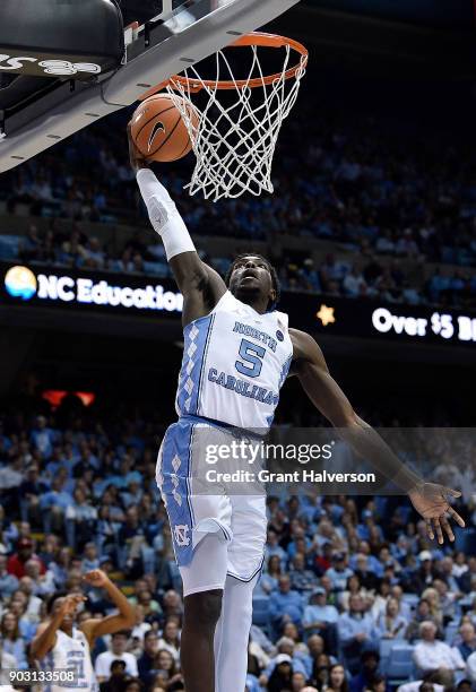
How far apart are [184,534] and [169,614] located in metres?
6.92

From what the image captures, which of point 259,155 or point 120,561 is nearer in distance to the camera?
point 259,155

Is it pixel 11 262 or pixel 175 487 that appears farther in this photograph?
pixel 11 262

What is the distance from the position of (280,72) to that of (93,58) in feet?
6.30

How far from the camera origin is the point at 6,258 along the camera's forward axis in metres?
15.6

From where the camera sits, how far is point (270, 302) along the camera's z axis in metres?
4.62

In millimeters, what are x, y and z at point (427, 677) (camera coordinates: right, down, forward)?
(1652, 2887, 10852)

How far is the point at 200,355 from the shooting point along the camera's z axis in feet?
14.1

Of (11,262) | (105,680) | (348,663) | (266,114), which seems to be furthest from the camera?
(11,262)

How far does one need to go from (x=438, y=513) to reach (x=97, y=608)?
279 inches

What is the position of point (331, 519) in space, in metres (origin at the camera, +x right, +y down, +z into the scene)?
(1.10, 2.04, 14.65)

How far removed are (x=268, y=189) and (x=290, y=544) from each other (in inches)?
343

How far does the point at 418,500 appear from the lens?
4.36m

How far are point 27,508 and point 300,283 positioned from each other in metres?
5.74

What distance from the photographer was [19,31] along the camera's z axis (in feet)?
14.1

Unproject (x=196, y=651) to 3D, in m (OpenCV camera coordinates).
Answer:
(-0.13, 0.98, 3.98)

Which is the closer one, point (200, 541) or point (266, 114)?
point (200, 541)

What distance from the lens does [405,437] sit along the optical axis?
46.3 ft

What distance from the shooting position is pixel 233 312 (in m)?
4.39

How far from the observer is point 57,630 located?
659cm

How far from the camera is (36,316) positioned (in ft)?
52.0

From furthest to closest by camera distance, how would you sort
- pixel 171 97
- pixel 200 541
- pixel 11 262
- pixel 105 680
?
pixel 11 262
pixel 105 680
pixel 171 97
pixel 200 541

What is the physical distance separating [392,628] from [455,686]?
1.24m
